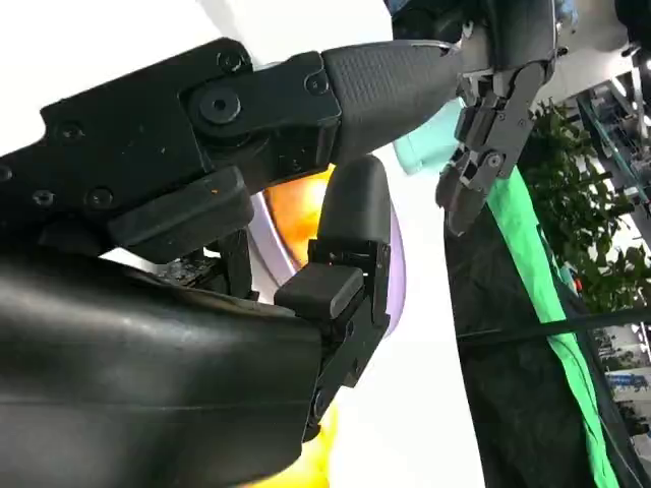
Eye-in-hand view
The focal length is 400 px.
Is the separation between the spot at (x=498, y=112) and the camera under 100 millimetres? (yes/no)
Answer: No.
